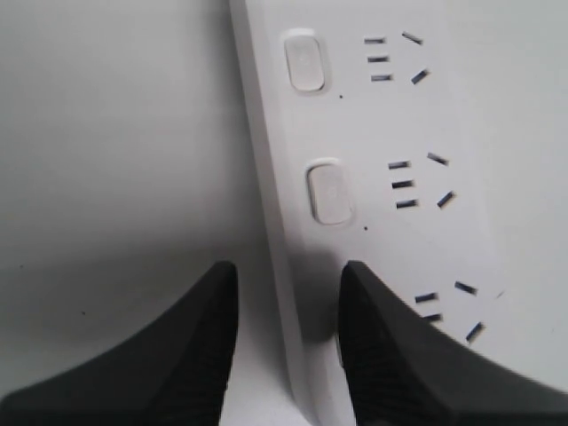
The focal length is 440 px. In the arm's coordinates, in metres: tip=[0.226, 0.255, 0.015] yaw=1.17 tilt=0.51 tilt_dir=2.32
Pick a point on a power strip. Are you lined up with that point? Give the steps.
Power strip: pixel (390, 116)
Where the gripper would land: (288, 317)
Offset right in the image ≈ 0.032 m
Offset up in the image ≈ 0.060 m
Image right, in the arm's axes = (cos(yaw), sin(yaw)) = (cos(1.17), sin(1.17)) = (0.390, 0.921)
Image up, in the arm's axes = (-sin(yaw), cos(yaw)) = (-0.921, 0.390)
Move = offset right · image right + offset up · image up = 0.032 · (0.390, 0.921) + 0.060 · (-0.921, 0.390) = (-0.043, 0.053) m
New position = tip + move = (0.226, 0.255) + (-0.043, 0.053) = (0.183, 0.308) m
Length of the move = √((-0.043)² + 0.053²) = 0.068 m
Lined up (within 0.02 m)? 0.068 ≥ 0.02, so no
